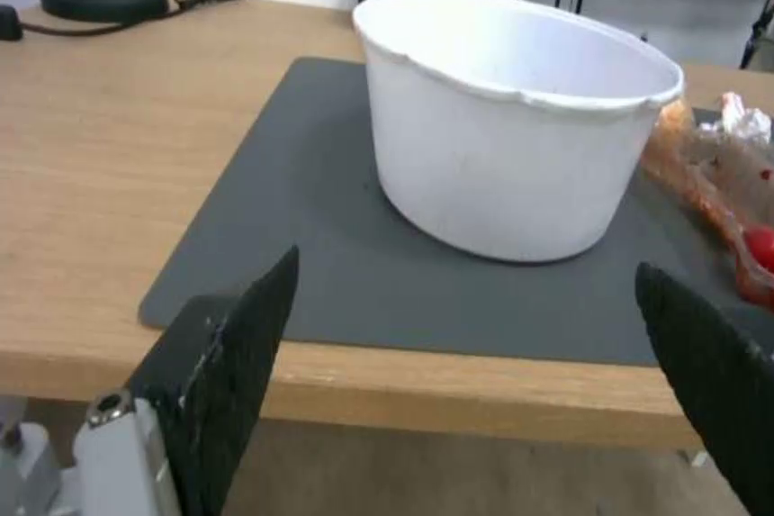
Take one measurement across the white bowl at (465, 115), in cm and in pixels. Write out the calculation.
True span ≈ 17.3 cm
Opposite edges: (369, 87), (633, 166)
Apparent span = sqrt((633 - 369)^2 + (166 - 87)^2) = 276 px
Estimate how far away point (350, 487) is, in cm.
106.7
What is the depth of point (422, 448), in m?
1.151
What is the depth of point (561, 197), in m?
0.264
